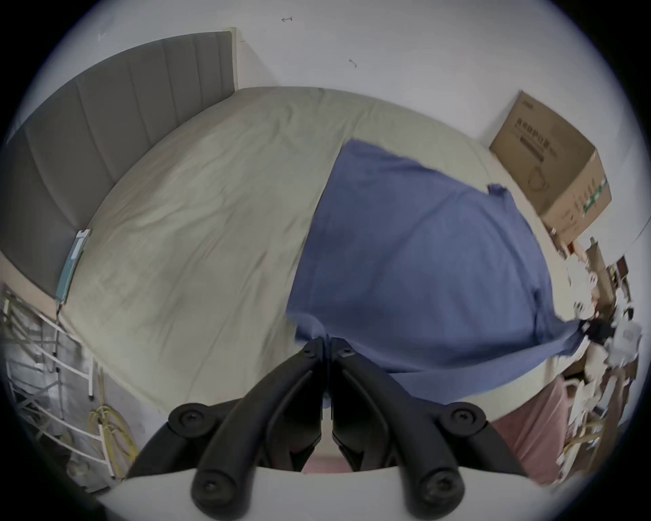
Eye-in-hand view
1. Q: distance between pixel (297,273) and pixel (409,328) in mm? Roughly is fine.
Roughly 141 millimetres in a straight line.
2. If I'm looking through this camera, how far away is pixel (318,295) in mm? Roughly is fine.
Approximately 204 millimetres.
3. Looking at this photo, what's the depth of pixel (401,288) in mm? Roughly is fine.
Looks like 221 millimetres.
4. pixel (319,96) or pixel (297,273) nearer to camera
Closer: pixel (297,273)
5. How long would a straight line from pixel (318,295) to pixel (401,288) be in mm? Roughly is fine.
Just about 101 millimetres.
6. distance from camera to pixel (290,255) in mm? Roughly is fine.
Close to 222 millimetres.
